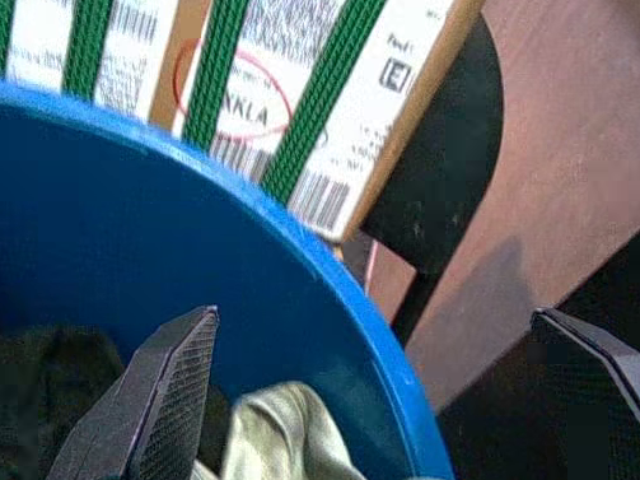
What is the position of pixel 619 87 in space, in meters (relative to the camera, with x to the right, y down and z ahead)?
(0.217, -0.111, 0.378)

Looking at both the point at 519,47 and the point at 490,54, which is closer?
the point at 490,54

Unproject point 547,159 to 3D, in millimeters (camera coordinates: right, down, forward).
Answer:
(197, -69, 449)

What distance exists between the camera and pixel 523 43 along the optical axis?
0.647m

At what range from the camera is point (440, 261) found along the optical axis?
14.55 inches

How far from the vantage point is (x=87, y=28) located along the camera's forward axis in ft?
0.751

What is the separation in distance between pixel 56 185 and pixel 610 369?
8.31 inches

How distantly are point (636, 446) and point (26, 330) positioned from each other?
0.822ft

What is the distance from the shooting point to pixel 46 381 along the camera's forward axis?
231 millimetres

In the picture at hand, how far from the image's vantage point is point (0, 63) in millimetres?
235

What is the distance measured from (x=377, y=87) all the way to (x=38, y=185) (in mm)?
151

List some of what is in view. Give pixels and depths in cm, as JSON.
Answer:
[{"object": "blue wall", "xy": [107, 200], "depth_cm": 22.1}, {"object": "pale cloth", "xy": [298, 479], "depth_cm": 17.7}]

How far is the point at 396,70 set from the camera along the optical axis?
0.765 feet

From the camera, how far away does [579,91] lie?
441 mm

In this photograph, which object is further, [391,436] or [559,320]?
[391,436]

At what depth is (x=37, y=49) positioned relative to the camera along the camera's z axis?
0.233 m

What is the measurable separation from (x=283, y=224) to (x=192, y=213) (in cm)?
4.0

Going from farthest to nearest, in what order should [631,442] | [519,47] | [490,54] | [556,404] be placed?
1. [519,47]
2. [490,54]
3. [556,404]
4. [631,442]
